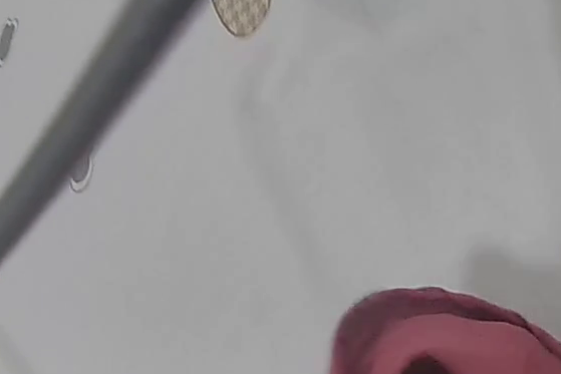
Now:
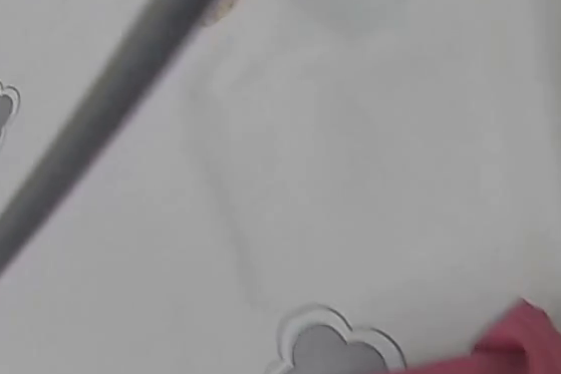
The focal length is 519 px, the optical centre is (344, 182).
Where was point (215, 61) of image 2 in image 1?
[258, 71]
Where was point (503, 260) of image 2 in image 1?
[538, 232]
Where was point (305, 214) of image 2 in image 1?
[355, 206]
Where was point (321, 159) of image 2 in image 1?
[363, 153]
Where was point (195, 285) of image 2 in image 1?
[269, 281]
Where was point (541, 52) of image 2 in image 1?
[558, 15]
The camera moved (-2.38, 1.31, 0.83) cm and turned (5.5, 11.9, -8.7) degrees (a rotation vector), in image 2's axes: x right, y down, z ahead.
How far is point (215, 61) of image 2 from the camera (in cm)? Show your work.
Match in image 1: (258, 71)
Lens distortion: small
Without the rotation = (258, 71) rotated by (-5.5, -11.9, 8.7) degrees = (160, 97)
Disparity in x = 160 - 215 = -55 px
Pixels from centre = 160 - 344 = -184 px
Depth = (focal length × move right - pixels from centre × move ahead) / disparity = (519 × (-2.38) - (-184) × 0.83) / (-55) = (-1235.22 - (-152.72)) / (-55) = -1082.5 / (-55) = 19.7 cm
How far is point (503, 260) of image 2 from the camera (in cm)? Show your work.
Match in image 1: (538, 232)
Lens distortion: too large to triangulate
Depth by eye ≈ 14.6 cm
